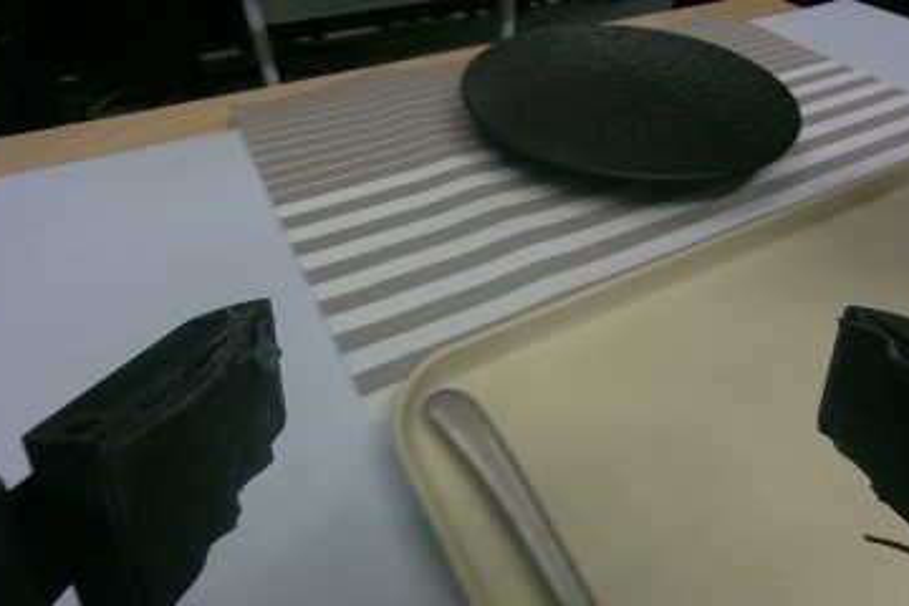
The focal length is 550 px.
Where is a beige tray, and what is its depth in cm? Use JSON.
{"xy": [647, 387], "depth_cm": 21.0}
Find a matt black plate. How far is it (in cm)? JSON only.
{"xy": [619, 102], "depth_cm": 36.4}
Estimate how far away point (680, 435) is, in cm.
19.6
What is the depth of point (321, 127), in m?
0.35
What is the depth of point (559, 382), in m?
0.21
